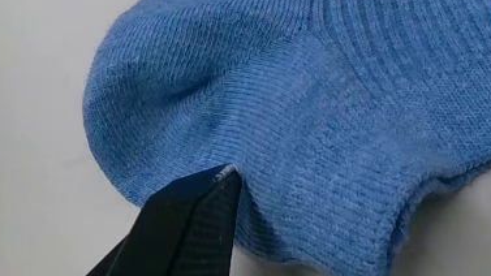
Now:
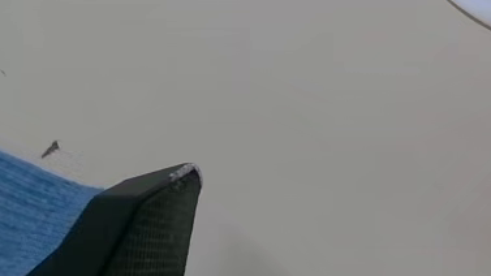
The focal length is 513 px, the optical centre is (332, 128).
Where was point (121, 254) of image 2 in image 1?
on the gripper
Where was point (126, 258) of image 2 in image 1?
on the gripper
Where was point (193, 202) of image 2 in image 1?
on the gripper
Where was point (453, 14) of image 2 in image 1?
out of view
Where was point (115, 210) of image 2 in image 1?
on the gripper
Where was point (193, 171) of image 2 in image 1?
on the gripper
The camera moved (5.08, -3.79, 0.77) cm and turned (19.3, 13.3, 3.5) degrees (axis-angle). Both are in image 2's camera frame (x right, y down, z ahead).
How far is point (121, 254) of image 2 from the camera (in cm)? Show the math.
Same point in image 1: it moves with the camera, so can't triangulate
Depth ≈ 6.6 cm
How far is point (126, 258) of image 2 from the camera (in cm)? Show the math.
Same point in image 1: it moves with the camera, so can't triangulate
Depth ≈ 6.7 cm
